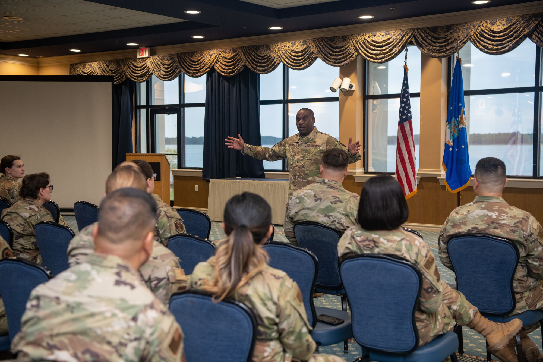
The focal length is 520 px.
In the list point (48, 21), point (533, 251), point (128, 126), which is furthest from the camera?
point (128, 126)

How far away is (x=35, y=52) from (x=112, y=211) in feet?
38.3

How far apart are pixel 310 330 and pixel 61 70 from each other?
1164 cm

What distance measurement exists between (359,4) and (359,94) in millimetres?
1832

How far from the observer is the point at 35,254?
4184mm

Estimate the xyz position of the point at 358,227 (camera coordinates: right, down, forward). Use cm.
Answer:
(43, 23, 253)

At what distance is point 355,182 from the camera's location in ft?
29.1

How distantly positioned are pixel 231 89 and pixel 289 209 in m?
6.50

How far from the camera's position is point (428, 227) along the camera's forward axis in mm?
8203

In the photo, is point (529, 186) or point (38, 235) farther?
point (529, 186)

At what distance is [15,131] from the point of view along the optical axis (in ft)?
34.7

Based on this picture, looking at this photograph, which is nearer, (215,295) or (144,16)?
(215,295)

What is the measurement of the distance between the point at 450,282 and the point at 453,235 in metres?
2.55

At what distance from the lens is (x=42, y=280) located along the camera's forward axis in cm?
224

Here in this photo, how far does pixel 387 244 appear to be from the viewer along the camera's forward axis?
239 cm

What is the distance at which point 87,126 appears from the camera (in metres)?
10.7

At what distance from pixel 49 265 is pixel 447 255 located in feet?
8.91

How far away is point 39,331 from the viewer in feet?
4.25

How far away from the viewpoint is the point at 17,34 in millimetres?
10312

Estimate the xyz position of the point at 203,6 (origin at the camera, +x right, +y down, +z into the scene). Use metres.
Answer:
(-0.93, -2.40, 7.13)

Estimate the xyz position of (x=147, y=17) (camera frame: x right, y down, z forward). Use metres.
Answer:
(-2.10, -2.77, 8.74)

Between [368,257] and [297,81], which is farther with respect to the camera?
[297,81]

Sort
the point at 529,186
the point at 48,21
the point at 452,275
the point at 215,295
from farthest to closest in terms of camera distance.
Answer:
1. the point at 48,21
2. the point at 529,186
3. the point at 452,275
4. the point at 215,295
